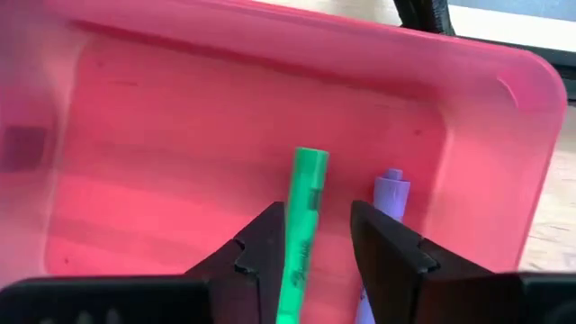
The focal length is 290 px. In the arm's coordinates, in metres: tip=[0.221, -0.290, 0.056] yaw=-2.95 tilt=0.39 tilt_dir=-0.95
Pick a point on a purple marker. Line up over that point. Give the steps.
Purple marker: pixel (386, 200)
Going straight down, the gripper lands at: (329, 193)
Gap right in the image ≈ 0.029 m
Gap up in the image ≈ -0.002 m
Image right, in the arm's axes = (cos(yaw), sin(yaw)) = (cos(-2.95), sin(-2.95)) = (-0.982, -0.190)
Image up, in the arm's axes = (-sin(yaw), cos(yaw)) = (0.190, -0.982)
Move = gap right * image right + gap up * image up = 0.029 * (-0.982, -0.190) + (-0.002) * (0.190, -0.982) = (-0.029, -0.004) m
Goal = tip + move = (0.221, -0.290) + (-0.029, -0.004) = (0.192, -0.294) m
Distance to move = sqrt((-0.029)^2 + (-0.004)^2) = 0.029 m
Lined up before the move (within 0.02 m)? 0.029 >= 0.02, so no
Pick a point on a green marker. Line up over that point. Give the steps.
Green marker: pixel (305, 229)
Going straight down, the gripper lands at: (329, 193)
Gap right in the image ≈ -0.012 m
Gap up in the image ≈ -0.017 m
Image right, in the arm's axes = (cos(yaw), sin(yaw)) = (cos(-2.95), sin(-2.95)) = (-0.982, -0.190)
Image up, in the arm's axes = (-sin(yaw), cos(yaw)) = (0.190, -0.982)
Move = gap right * image right + gap up * image up = -0.012 * (-0.982, -0.190) + (-0.017) * (0.190, -0.982) = (0.009, 0.019) m
Goal = tip + move = (0.221, -0.290) + (0.009, 0.019) = (0.230, -0.271) m
Distance to move = sqrt(0.009^2 + 0.019^2) = 0.021 m
Lined up before the move (within 0.02 m)? 0.021 >= 0.02, so no
